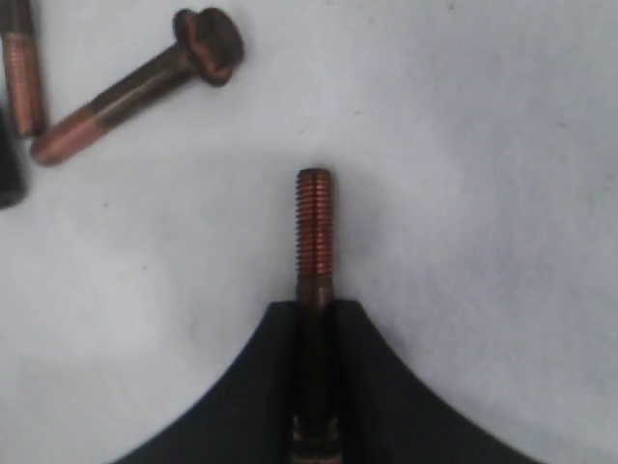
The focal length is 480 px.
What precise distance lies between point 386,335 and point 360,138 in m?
0.049

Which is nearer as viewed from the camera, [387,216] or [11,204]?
[387,216]

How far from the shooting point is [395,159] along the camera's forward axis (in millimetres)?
115

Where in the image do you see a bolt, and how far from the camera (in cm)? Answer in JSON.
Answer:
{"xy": [314, 222], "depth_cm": 11.0}

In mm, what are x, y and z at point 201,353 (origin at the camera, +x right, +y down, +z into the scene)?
(-30, 40, 134)

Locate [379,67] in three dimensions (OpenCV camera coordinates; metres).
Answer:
(0.017, -0.035, 0.115)

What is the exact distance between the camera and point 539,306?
0.354 ft

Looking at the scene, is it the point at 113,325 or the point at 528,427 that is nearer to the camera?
the point at 528,427

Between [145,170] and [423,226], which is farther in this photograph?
[145,170]

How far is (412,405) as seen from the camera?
7.3 cm

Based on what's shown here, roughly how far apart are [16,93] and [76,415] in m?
0.097

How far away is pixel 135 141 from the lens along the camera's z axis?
0.136m

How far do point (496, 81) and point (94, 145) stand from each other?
0.110m

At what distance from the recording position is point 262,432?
66 millimetres

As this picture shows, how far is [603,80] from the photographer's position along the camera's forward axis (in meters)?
0.102

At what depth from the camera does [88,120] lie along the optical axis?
0.126 meters

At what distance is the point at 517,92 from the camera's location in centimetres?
10.7

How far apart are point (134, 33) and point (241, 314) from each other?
0.273 ft
